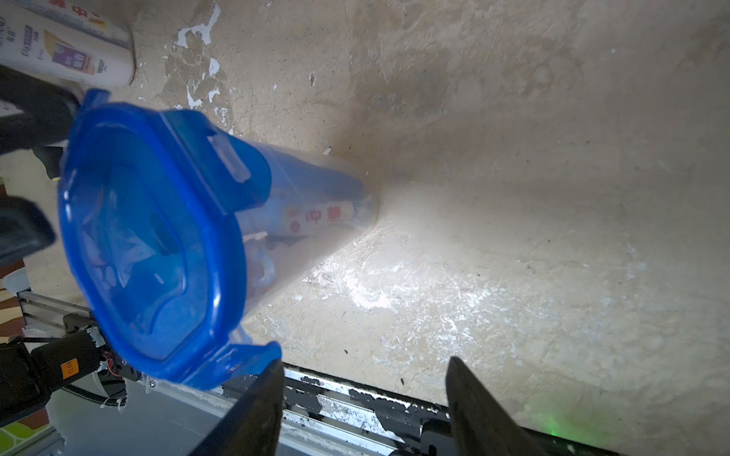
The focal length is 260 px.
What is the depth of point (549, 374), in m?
0.177
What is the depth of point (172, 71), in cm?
26.5
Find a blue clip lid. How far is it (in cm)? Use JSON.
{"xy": [158, 178], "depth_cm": 7.3}
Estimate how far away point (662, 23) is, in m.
0.131
